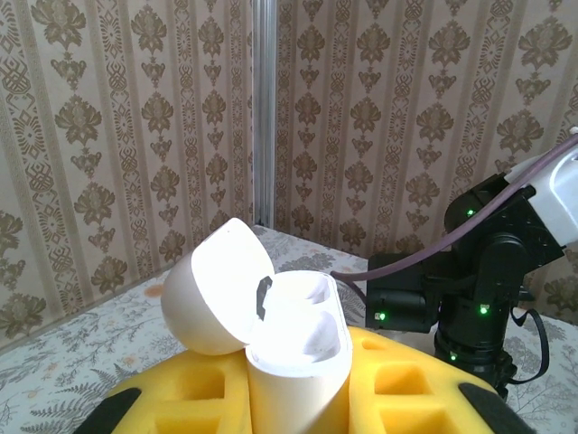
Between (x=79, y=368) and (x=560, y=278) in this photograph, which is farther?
(x=560, y=278)

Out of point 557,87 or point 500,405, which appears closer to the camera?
point 500,405

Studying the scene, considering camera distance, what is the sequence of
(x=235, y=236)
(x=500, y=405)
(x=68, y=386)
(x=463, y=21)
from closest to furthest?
(x=500, y=405)
(x=235, y=236)
(x=68, y=386)
(x=463, y=21)

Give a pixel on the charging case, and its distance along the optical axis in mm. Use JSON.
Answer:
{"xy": [293, 357], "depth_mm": 69}

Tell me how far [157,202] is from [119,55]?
26.4cm

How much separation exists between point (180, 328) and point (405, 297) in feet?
0.925

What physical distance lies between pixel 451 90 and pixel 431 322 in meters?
0.485

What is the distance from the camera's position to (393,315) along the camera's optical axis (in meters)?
0.316

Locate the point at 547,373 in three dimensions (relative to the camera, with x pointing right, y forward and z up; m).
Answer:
(0.354, 0.482, -0.216)

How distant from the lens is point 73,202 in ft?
1.816

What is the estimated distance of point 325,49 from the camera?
29.20 inches

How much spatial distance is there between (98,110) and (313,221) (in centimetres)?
53.0

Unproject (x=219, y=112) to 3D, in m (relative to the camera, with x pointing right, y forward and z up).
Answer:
(-0.159, 0.766, 0.229)

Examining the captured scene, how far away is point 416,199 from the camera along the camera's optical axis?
0.728 metres

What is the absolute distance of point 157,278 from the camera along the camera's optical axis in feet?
2.195

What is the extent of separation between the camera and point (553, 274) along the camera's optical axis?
62.8cm

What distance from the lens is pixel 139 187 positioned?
646mm

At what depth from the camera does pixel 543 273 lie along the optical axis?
2.091 ft
